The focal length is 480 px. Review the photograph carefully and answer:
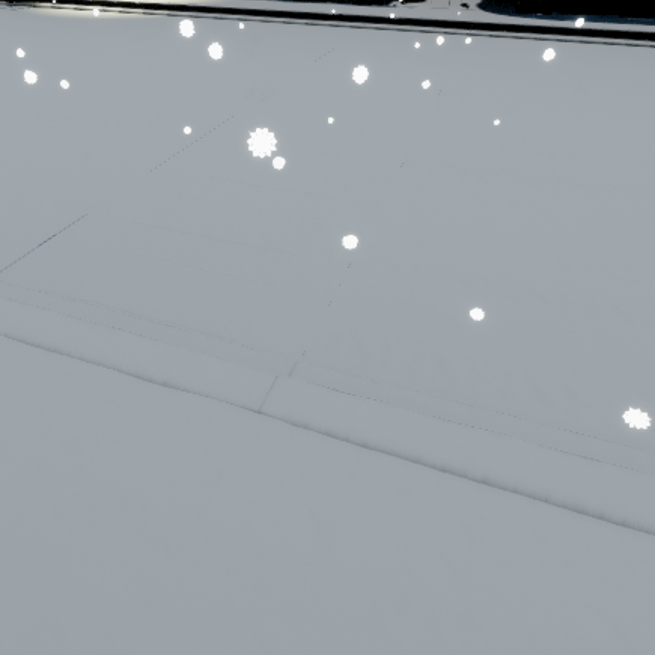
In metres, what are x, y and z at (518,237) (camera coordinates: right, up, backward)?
(1.92, 0.90, -5.36)

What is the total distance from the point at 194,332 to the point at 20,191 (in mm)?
3611

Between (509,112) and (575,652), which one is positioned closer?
(575,652)

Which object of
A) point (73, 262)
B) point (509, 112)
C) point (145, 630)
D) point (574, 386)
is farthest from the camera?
point (509, 112)

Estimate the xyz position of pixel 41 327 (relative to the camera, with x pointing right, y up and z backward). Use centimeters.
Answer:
(-202, 0, -317)

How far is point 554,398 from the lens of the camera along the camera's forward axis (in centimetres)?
351

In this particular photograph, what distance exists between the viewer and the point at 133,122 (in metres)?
7.70

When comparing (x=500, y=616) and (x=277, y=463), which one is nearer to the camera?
(x=500, y=616)

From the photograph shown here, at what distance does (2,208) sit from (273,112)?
190 inches

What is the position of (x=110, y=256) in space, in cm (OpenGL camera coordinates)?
(-212, 68, -451)

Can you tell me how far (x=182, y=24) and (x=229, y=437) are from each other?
351 centimetres

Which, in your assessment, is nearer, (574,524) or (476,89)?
(574,524)

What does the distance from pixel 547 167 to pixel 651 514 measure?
5550 mm

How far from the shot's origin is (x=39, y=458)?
7.88 ft

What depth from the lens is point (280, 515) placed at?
7.56 feet

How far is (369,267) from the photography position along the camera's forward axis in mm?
4704

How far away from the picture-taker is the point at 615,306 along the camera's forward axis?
447 cm

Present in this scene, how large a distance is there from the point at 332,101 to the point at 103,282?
640 centimetres

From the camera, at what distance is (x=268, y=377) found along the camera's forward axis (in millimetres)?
3018

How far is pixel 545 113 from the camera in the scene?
8.96m

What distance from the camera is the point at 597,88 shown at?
10.5 metres

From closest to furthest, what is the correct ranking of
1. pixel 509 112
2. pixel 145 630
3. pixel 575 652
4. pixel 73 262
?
pixel 145 630 < pixel 575 652 < pixel 73 262 < pixel 509 112

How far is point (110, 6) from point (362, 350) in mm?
19237
